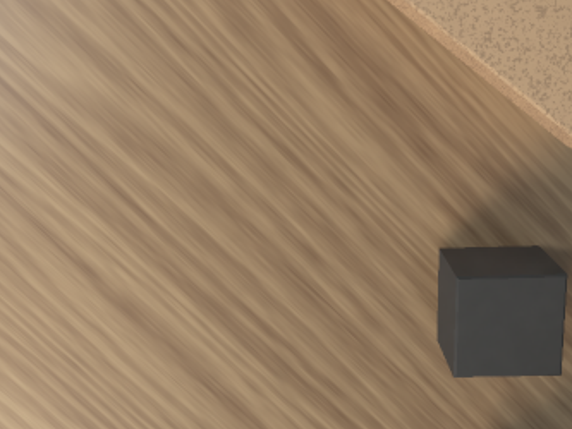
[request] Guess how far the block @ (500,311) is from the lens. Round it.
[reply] ~27 centimeters
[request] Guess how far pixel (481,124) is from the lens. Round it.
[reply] ~29 centimeters
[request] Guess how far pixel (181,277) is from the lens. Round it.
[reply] ~30 centimeters
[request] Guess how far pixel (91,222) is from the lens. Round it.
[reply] ~30 centimeters
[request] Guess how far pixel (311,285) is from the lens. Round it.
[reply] ~30 centimeters
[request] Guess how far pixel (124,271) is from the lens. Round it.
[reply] ~30 centimeters
